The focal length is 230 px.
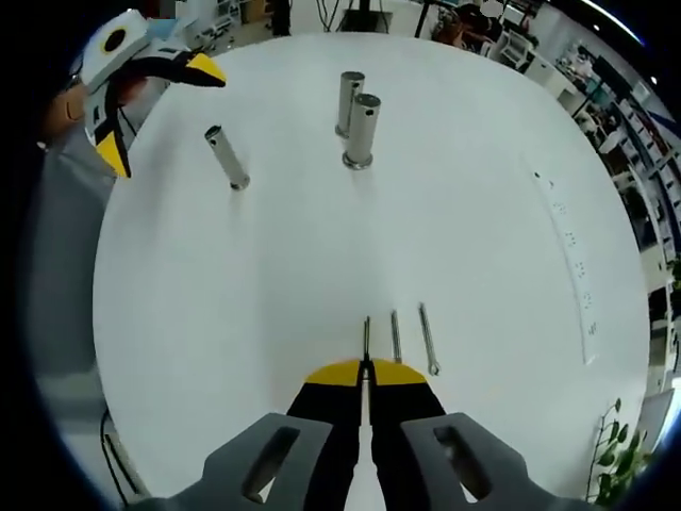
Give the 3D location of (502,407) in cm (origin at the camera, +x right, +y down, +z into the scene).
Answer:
(12.8, 12.8, 13.2)

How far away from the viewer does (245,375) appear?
0.129 meters

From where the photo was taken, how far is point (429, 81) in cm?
25.8

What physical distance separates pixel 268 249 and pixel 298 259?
0.024 meters

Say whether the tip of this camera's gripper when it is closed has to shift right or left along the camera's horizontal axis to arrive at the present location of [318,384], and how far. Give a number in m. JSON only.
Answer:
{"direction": "left", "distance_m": 0.019}

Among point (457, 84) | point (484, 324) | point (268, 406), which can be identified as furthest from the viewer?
point (457, 84)

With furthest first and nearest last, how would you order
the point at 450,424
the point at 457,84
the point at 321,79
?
1. the point at 457,84
2. the point at 321,79
3. the point at 450,424

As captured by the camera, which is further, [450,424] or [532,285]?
[532,285]

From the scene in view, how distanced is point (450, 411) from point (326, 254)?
15.3cm

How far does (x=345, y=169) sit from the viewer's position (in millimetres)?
184

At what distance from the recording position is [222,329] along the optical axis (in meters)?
0.137

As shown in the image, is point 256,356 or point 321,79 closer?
point 256,356

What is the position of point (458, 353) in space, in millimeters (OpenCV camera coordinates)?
(77, 70, 146)

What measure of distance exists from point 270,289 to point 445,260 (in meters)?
0.132

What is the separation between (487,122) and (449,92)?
0.078 m

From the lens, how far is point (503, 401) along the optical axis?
0.134 metres

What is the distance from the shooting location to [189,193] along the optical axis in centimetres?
16.7

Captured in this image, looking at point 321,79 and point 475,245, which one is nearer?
point 475,245

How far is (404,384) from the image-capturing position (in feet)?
0.262

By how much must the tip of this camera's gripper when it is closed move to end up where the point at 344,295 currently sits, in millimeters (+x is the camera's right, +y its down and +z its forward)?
(-11, -38, 27)

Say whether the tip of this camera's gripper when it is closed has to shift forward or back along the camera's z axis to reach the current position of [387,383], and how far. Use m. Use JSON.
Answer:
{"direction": "back", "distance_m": 0.043}

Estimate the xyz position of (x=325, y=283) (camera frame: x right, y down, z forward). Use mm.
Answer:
(-21, 16, 154)

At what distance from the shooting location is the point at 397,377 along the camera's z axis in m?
0.088

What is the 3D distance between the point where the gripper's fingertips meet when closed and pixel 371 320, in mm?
32

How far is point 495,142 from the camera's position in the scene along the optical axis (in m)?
0.225

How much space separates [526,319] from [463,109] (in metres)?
0.282

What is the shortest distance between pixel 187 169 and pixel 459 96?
0.380 meters
